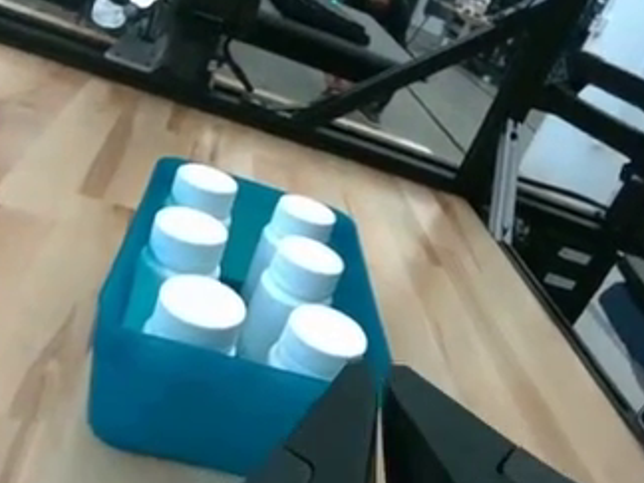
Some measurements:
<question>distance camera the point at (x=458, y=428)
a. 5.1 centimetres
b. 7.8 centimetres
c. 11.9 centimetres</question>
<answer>b.</answer>
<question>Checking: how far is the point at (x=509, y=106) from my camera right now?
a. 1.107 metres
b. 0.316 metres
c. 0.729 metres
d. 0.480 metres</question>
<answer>c.</answer>
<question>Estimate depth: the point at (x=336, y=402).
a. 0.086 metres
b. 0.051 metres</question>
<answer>a.</answer>
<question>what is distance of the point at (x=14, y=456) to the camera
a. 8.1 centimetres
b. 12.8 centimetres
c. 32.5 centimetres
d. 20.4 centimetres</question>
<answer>d.</answer>
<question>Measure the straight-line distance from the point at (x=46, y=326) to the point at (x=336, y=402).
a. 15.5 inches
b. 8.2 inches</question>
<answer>b.</answer>
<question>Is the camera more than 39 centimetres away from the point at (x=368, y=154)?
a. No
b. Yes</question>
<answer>b.</answer>
